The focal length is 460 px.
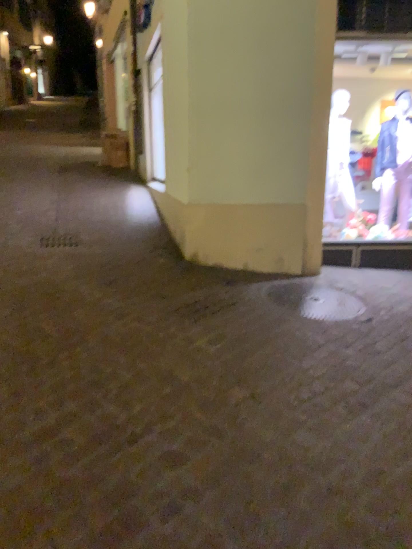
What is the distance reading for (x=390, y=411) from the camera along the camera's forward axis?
84.1 inches

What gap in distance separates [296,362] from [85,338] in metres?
1.20

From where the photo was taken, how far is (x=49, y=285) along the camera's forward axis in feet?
11.2

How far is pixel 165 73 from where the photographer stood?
180 inches

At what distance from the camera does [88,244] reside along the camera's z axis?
443 centimetres

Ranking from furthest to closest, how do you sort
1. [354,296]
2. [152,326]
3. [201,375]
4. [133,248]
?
[133,248] > [354,296] > [152,326] > [201,375]

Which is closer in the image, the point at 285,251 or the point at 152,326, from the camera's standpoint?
the point at 152,326

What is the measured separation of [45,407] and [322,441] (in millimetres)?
1215

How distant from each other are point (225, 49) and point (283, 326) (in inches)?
89.9

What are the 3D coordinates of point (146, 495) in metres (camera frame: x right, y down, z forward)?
(-0.21, 0.80, 1.61)

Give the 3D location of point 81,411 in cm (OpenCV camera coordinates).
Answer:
(-55, 63, 203)

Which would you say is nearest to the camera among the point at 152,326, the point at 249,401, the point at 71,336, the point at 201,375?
the point at 249,401

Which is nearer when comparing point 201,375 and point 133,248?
point 201,375

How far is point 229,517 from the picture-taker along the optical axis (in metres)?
1.54

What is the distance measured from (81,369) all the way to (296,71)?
288 centimetres

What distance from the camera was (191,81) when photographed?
149 inches

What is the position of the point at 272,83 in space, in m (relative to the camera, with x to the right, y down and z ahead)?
(0.55, -1.51, 3.76)

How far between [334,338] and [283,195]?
156cm

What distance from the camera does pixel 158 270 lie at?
151 inches

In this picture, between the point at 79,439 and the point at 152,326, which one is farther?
the point at 152,326

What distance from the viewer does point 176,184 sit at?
4.49m

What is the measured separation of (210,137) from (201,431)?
8.62 feet

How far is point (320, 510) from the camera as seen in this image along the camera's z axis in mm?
1583
